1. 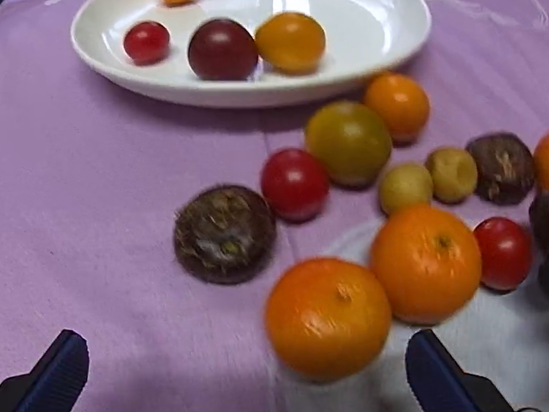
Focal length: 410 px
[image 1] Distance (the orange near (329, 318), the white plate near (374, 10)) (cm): 26.8
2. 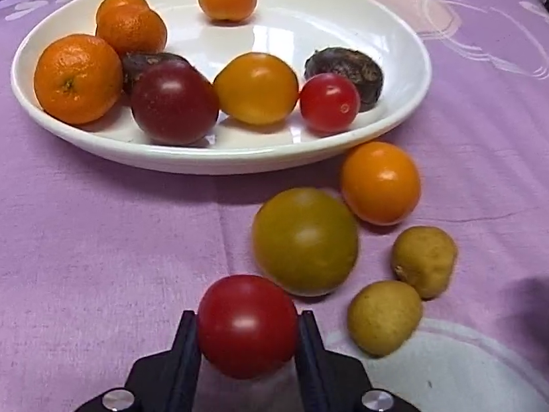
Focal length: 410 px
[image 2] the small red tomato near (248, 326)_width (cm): 2.7
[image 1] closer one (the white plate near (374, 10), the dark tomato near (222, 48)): dark tomato
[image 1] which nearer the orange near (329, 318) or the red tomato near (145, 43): orange
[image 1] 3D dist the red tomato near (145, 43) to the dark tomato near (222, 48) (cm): 6.4
